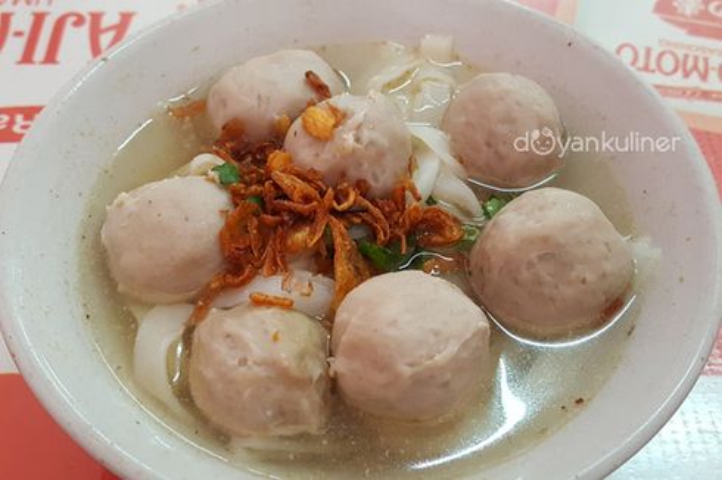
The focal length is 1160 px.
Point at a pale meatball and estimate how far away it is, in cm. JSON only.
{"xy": [550, 264], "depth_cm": 27.3}
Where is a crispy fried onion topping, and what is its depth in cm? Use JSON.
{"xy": [308, 223], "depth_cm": 28.4}
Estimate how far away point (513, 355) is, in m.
0.289
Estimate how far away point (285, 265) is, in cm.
28.2
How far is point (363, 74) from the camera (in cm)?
34.9
